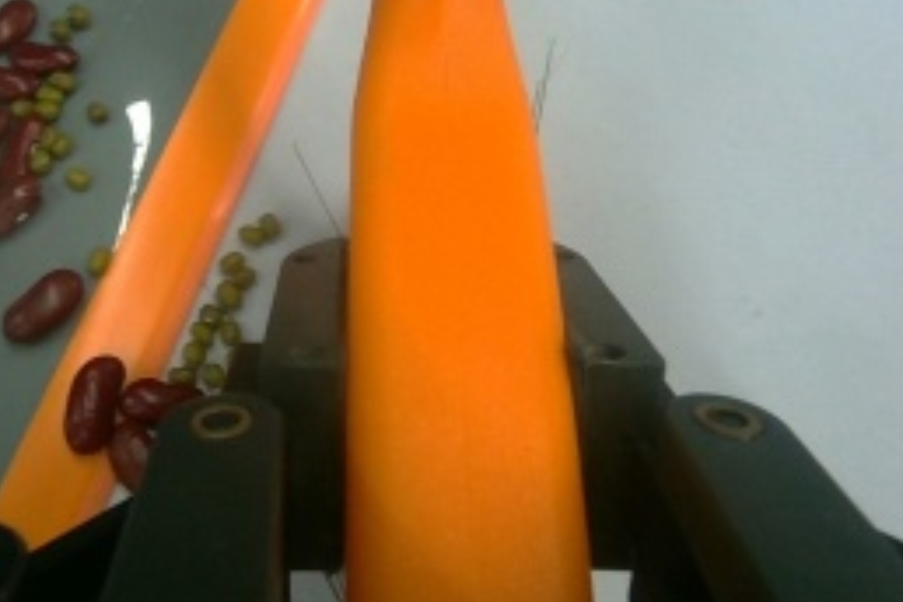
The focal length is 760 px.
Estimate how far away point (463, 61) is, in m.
0.094
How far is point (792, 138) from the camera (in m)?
0.171
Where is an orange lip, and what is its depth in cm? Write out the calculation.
Position in the image: (201, 173)
Edges: (135, 214), (214, 251)
Size in the image = sqrt((214 - 135)^2 + (251 - 214)^2) = 87 px
True size: about 1.7 cm
Depth = focal length * true size / size in the image = 760 * 1.7 / 87 = 14.9 cm
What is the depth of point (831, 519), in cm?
5.7
